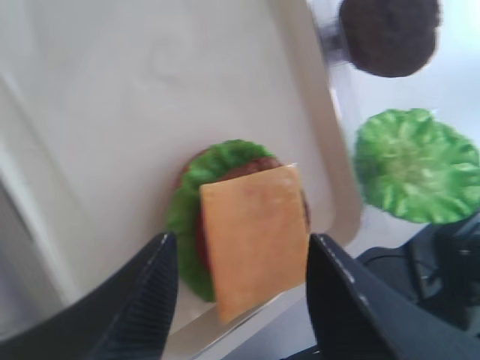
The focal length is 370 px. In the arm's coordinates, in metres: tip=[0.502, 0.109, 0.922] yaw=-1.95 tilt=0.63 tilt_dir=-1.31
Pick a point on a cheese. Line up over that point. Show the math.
Cheese: at (255, 233)
Where the gripper would land: (129, 202)
Error right in the image ≈ 0.055 m
Error up in the image ≈ -0.016 m
Image right, in the arm's axes = (cos(yaw), sin(yaw)) = (cos(-1.95), sin(-1.95)) = (-0.370, -0.929)
Image up, in the arm's axes = (-sin(yaw), cos(yaw)) = (0.929, -0.370)
Move = error right * image right + error up * image up = 0.055 * (-0.370, -0.929) + (-0.016) * (0.929, -0.370) = (-0.035, -0.045) m
Target = tip + move = (0.502, 0.109) + (-0.035, -0.045) = (0.467, 0.064) m
Length of the move = sqrt((-0.035)^2 + (-0.045)^2) = 0.057 m
Lined up before the move (within 0.02 m)? 0.057 >= 0.02, so no
